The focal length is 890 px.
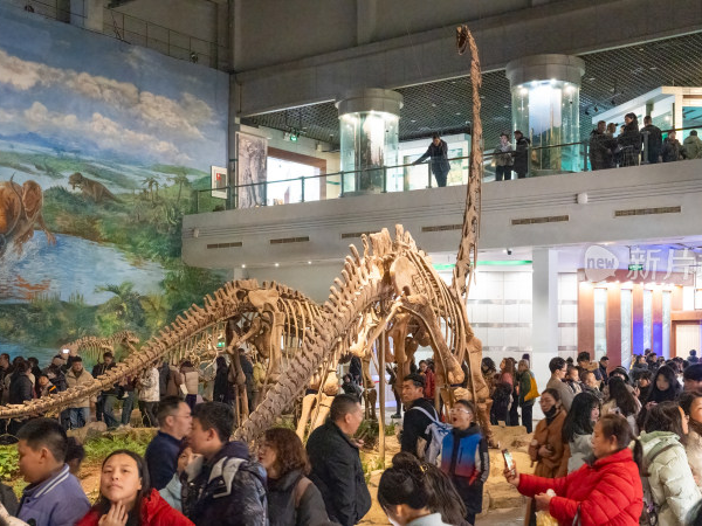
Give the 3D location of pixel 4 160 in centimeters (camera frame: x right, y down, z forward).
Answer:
(-802, -237, 2075)

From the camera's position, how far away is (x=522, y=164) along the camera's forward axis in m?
17.7

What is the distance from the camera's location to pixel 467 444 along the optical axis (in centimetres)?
572

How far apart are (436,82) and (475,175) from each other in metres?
11.1

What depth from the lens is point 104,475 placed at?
10.9 feet

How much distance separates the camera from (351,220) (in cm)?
2030

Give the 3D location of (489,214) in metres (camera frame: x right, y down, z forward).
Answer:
(2.83, -0.99, 18.05)

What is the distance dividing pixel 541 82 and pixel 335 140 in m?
11.6

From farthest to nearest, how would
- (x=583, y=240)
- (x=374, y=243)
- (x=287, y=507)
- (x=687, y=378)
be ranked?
1. (x=583, y=240)
2. (x=374, y=243)
3. (x=687, y=378)
4. (x=287, y=507)

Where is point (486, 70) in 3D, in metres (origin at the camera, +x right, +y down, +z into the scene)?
(3.16, -4.50, 20.69)

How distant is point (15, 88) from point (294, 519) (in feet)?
62.7

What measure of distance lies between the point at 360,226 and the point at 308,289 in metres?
3.68

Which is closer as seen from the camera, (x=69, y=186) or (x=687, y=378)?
(x=687, y=378)

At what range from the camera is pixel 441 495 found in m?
3.37

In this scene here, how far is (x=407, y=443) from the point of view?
22.0 ft

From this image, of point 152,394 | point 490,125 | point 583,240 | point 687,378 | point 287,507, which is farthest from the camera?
point 490,125

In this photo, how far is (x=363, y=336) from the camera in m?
7.93

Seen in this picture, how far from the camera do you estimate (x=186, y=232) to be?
24.1m

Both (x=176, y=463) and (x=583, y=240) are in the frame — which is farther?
(x=583, y=240)

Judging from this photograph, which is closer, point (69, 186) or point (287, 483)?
point (287, 483)

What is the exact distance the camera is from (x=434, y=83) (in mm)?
22153

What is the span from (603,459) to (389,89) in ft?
61.7

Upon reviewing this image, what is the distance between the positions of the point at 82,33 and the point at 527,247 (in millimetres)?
12248
